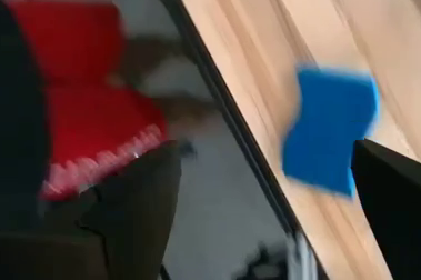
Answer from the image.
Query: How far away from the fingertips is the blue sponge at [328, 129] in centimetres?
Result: Distance from the claw tips to the blue sponge at [328, 129] is estimated at 20.9 cm.
